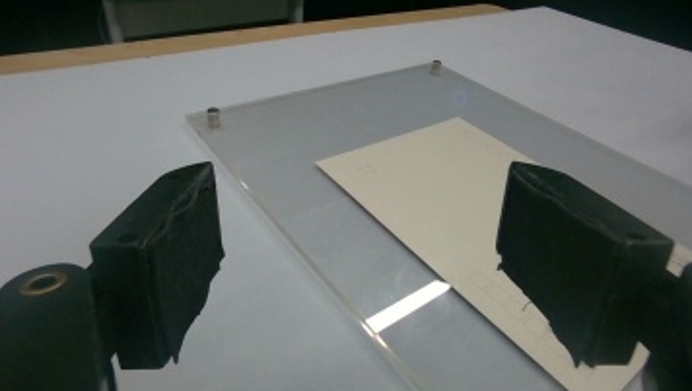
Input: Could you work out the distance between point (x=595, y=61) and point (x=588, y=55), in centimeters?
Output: 1.9
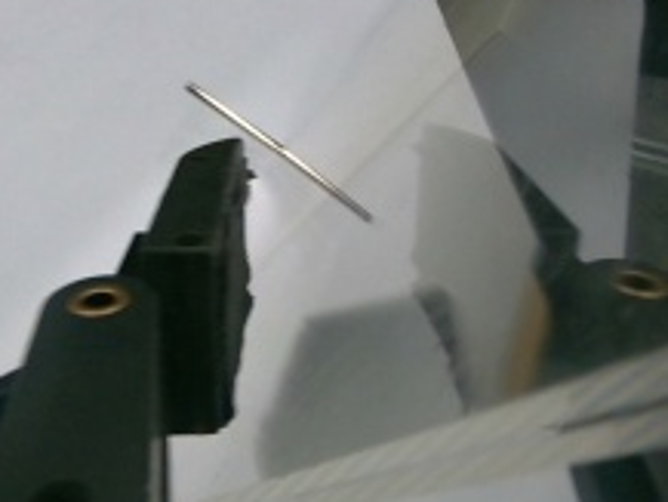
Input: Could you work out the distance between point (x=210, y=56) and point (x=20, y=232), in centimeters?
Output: 17.9
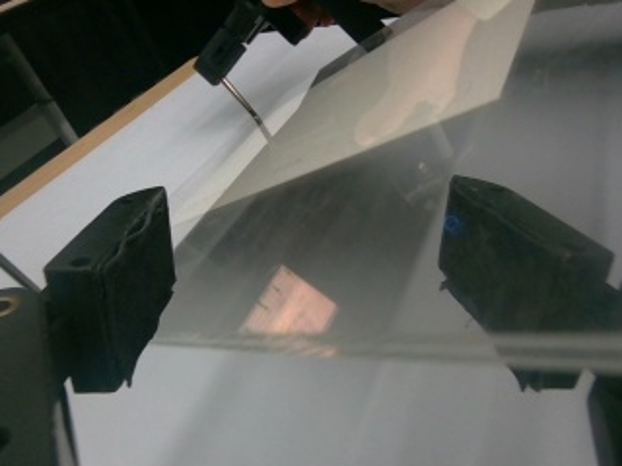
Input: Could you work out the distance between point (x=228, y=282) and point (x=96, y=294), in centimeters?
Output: 15.8
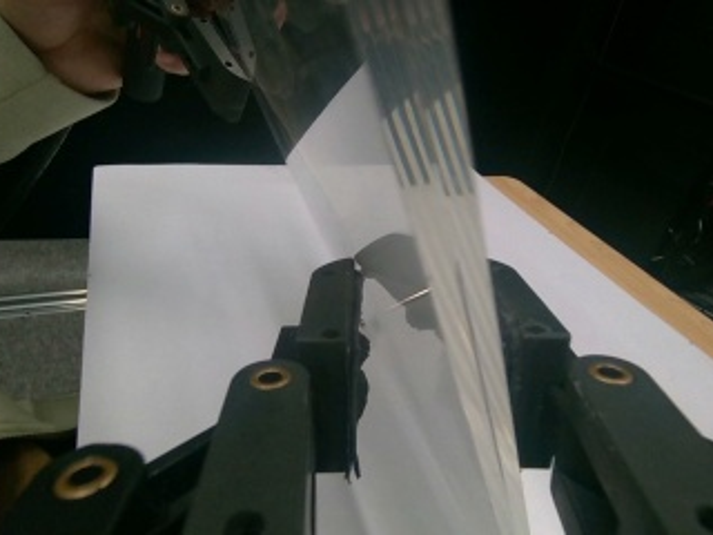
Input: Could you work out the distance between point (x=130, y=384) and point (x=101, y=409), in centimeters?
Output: 2.3
